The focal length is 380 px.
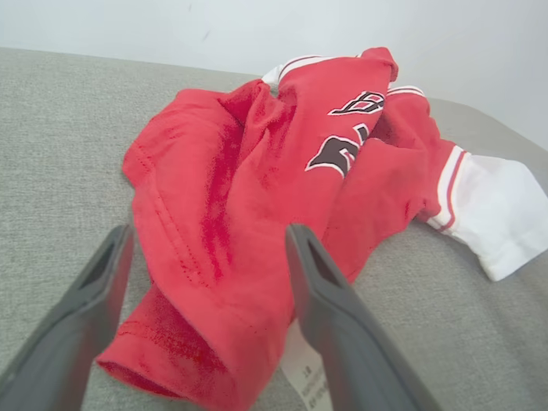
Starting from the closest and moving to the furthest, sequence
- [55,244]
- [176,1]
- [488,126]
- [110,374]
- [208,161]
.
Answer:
[110,374] < [55,244] < [208,161] < [176,1] < [488,126]

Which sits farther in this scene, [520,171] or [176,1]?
[176,1]

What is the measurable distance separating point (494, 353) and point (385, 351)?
0.666ft

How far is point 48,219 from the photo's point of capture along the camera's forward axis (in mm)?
180

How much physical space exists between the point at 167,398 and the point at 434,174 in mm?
274

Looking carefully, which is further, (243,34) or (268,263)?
(243,34)

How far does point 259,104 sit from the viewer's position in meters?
0.27

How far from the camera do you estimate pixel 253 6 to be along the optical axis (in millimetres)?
607

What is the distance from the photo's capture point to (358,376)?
0.07m

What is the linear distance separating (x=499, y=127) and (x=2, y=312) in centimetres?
68.3

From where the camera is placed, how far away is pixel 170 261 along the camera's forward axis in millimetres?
155

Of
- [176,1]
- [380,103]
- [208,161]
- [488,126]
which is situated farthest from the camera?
[488,126]

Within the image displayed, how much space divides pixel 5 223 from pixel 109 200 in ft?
0.18

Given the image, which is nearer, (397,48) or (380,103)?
(380,103)

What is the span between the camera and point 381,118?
13.43 inches

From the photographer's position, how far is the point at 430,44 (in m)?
0.80

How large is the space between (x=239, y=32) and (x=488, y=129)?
39.6 centimetres

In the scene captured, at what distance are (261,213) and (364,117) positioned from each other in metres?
0.14

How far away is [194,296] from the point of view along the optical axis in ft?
0.47

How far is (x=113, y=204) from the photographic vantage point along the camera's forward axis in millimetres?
203

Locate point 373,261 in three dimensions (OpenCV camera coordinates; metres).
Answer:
(0.062, 0.036, 0.252)

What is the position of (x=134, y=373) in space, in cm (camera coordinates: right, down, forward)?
(-5.6, 6.8, 14.2)

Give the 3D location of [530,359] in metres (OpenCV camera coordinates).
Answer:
(0.151, 0.092, 0.243)
